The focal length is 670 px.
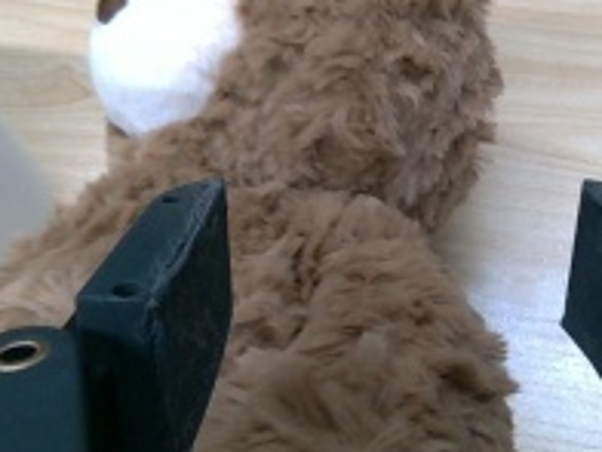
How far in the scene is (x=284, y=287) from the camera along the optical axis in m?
0.148

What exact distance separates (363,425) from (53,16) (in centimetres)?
32.5

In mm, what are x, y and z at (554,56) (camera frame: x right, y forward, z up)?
(112, 284, 74)

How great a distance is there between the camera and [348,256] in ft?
0.488

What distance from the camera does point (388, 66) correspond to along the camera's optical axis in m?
0.170

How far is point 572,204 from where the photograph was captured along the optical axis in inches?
9.82

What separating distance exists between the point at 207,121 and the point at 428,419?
100 mm

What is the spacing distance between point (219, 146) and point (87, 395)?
4.50 inches

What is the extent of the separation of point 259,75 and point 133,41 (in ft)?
0.118

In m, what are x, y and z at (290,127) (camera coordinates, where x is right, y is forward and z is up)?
(-0.002, 0.170, 0.025)

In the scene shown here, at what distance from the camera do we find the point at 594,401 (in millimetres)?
215

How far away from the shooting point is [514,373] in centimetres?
22.5

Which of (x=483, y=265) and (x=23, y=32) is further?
(x=23, y=32)

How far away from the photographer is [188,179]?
0.171 m

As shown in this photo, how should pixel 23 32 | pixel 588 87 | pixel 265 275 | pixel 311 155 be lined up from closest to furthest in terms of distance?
pixel 265 275, pixel 311 155, pixel 588 87, pixel 23 32

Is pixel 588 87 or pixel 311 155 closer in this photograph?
pixel 311 155

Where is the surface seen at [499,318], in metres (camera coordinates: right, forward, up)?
(0.071, 0.235, -0.033)

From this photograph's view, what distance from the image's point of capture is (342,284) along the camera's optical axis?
0.141m

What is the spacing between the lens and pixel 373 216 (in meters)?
0.154

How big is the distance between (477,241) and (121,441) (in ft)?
0.643

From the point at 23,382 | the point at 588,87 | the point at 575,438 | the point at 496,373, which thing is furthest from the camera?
the point at 588,87

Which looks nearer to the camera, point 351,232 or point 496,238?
point 351,232
